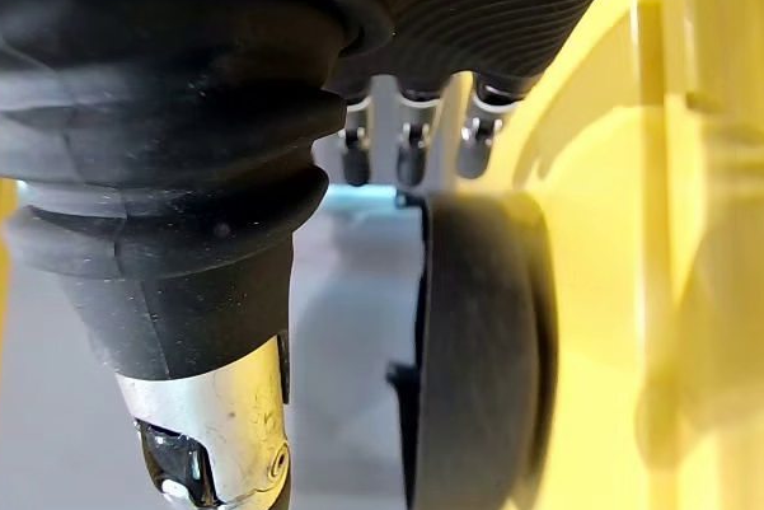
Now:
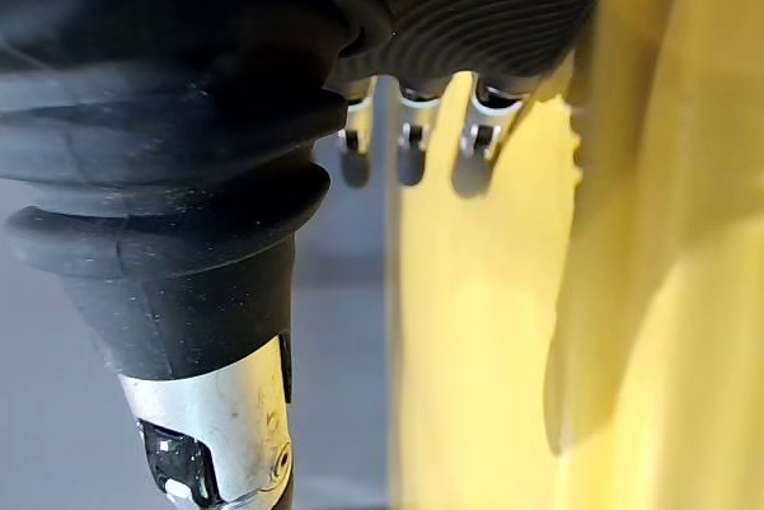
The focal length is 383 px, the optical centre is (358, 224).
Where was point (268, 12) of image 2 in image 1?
on the gripper
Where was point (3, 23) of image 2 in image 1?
on the gripper
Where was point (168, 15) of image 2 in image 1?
on the gripper
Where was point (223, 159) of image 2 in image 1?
on the gripper
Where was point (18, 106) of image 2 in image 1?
on the gripper
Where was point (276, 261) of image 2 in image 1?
on the gripper
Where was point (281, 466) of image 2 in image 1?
on the gripper
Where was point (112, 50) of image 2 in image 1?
on the gripper
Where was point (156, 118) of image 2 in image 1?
on the gripper
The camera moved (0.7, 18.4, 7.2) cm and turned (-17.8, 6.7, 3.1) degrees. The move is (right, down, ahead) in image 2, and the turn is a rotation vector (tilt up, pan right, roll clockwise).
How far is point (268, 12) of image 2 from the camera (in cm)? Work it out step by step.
In image 1: it moves with the camera, so can't triangulate
Depth ~ 5.4 cm
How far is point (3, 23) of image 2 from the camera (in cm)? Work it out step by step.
In image 1: it moves with the camera, so can't triangulate
Depth ~ 4.4 cm
